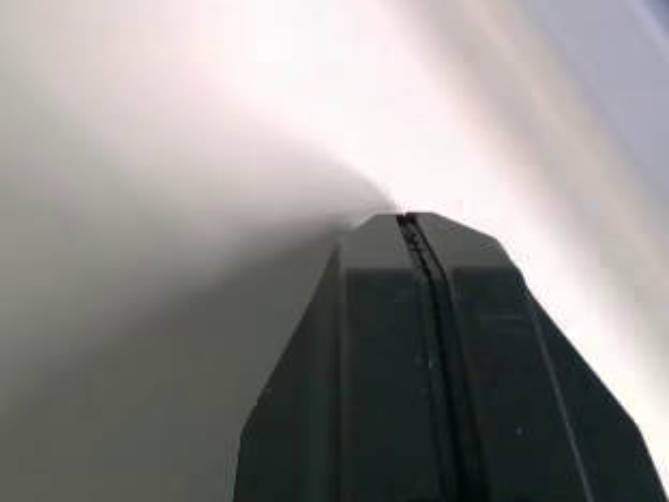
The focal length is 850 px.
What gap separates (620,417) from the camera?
0.067m

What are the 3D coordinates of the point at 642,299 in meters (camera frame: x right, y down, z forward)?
(0.044, 0.007, 0.122)

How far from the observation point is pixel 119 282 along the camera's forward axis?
0.294 ft

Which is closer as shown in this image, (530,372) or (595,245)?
(530,372)

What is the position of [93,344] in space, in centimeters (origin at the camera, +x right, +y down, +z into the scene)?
(-2.4, 0.9, 8.6)

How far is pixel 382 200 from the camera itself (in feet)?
0.355

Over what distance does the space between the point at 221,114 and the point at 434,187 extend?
0.099 ft

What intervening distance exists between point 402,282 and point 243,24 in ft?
0.157

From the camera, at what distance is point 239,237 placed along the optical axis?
0.098 metres

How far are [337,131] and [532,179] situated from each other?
0.030m

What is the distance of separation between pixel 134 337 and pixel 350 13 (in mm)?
54

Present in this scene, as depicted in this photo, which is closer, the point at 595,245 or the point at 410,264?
the point at 410,264

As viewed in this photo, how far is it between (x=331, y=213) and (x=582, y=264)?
3.9 cm

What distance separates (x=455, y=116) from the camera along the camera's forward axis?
117 mm

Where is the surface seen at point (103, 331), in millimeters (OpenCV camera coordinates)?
(-24, 8, 88)

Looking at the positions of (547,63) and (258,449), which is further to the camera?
(547,63)

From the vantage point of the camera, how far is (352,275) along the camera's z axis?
0.247 ft

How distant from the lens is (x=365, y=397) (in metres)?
0.064

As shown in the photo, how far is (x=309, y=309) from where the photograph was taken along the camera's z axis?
0.246 ft

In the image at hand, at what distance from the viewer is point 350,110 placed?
0.362 feet
